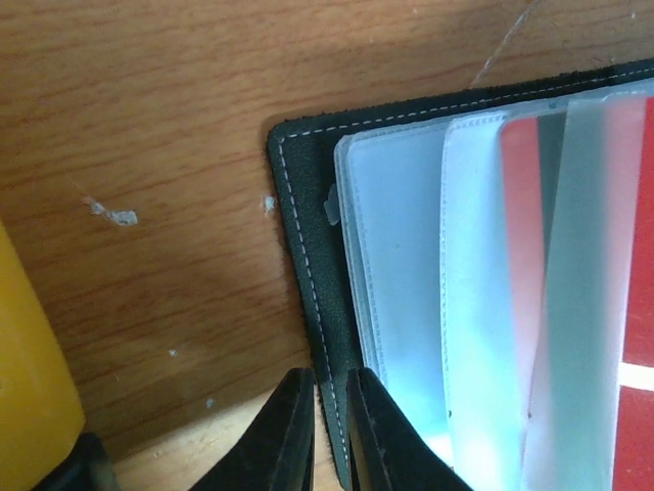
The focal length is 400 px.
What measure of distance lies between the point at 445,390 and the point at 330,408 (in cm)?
3.1

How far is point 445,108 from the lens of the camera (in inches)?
4.06

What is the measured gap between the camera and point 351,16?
92 mm

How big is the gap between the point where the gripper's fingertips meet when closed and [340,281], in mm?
27

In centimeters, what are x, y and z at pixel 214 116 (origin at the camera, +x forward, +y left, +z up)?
(8.7, 2.4, 2.9)

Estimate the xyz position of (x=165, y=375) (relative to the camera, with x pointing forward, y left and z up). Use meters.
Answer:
(0.095, 0.038, -0.031)

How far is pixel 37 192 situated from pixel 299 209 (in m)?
0.05

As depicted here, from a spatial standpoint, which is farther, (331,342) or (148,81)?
(331,342)

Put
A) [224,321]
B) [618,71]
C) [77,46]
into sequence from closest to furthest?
[77,46]
[224,321]
[618,71]

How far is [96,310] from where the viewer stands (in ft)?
0.29

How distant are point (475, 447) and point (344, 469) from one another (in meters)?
0.04

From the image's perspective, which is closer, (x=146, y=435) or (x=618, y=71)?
(x=146, y=435)

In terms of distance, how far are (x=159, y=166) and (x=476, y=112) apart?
0.08m

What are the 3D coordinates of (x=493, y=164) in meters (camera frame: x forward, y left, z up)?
(0.090, -0.038, 0.019)

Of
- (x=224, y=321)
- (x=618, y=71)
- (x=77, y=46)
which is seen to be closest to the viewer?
(x=77, y=46)

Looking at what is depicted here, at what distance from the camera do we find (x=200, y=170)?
3.48 inches

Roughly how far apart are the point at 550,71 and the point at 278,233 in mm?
90

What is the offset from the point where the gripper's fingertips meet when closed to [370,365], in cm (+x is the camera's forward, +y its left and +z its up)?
(0.7, -1.1, 0.4)

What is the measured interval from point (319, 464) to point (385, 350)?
42 millimetres

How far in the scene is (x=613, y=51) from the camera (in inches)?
4.62

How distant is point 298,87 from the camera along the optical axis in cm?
9.2

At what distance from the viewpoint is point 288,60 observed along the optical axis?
0.294ft

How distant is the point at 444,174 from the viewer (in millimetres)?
91

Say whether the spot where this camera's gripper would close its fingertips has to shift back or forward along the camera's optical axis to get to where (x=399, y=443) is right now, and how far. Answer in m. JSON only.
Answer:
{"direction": "back", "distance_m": 0.035}

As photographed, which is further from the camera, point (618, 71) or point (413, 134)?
point (618, 71)

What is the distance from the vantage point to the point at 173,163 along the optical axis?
8.6 centimetres

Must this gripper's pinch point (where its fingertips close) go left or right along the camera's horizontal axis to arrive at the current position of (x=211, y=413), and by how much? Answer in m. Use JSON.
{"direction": "left", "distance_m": 0.030}
